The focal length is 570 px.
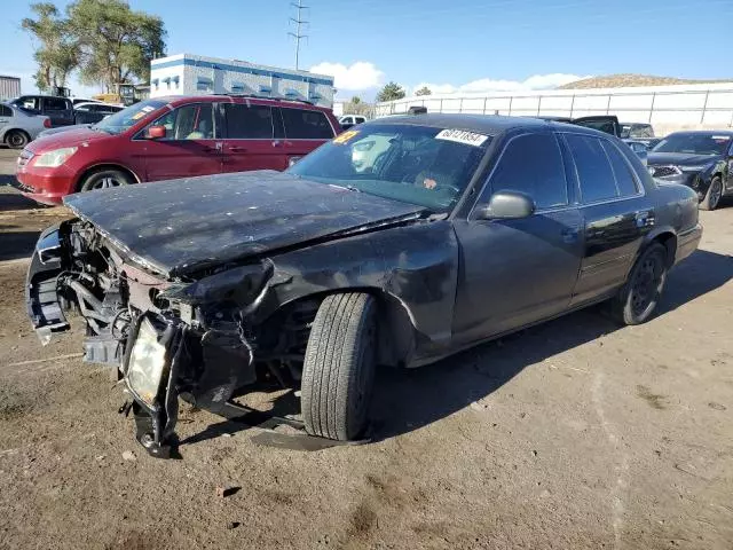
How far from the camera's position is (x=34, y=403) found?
121 inches

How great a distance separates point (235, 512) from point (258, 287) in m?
0.96

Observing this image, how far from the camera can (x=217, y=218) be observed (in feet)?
9.52

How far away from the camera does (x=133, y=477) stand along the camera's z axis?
8.44 feet

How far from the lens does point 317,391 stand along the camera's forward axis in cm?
268

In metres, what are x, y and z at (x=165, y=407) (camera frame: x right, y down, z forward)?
(-0.83, 0.55, 2.34)

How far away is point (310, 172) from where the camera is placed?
13.5 ft

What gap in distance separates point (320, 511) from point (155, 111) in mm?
6786

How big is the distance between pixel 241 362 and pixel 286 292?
0.37 metres

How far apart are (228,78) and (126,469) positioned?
19243 millimetres

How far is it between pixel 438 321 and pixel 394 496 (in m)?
0.95

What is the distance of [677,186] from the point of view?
5.31 metres

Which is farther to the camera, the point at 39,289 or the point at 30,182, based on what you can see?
the point at 30,182

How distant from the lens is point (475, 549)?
229 centimetres

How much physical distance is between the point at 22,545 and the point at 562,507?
224 centimetres

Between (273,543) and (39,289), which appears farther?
(39,289)

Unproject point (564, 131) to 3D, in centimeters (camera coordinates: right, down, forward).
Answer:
(144, -105, 414)

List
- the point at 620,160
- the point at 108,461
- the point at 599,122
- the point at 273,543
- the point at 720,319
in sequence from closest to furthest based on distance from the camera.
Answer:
1. the point at 273,543
2. the point at 108,461
3. the point at 620,160
4. the point at 720,319
5. the point at 599,122

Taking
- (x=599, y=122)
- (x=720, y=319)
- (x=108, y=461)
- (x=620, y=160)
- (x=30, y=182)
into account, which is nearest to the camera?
(x=108, y=461)

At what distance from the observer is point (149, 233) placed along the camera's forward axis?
2.72 m

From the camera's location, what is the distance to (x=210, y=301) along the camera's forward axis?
7.75ft

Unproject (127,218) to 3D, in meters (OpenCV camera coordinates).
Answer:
(-1.25, -0.30, 2.97)

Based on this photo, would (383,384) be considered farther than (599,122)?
No
